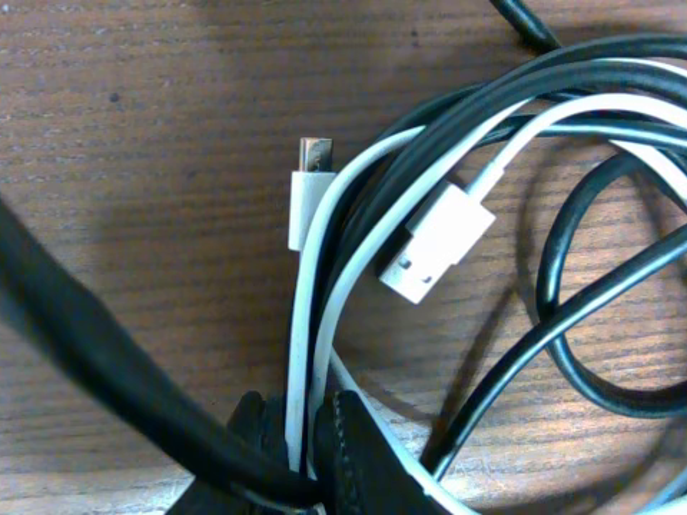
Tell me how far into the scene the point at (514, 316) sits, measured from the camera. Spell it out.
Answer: five inches
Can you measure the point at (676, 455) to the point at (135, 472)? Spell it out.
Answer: five inches
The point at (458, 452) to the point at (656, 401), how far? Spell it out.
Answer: two inches
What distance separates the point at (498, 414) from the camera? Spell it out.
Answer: five inches
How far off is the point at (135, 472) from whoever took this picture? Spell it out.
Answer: four inches
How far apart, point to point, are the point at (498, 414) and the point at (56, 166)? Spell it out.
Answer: five inches
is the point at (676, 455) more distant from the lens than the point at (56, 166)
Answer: yep
